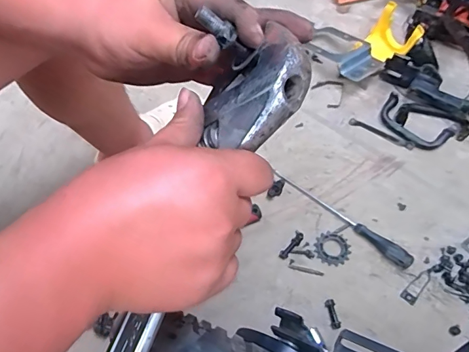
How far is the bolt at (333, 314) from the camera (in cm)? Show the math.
Endpoints: (328, 299), (337, 329)
Physical size ≈ 5.5 cm
Size in pixels = sqrt((337 - 328)^2 + (329 - 299)^2) = 31 px
Focal length ≈ 430 px
Depth = focal length * physical size / size in pixels = 430 * 5.5 / 31 = 76.3 cm
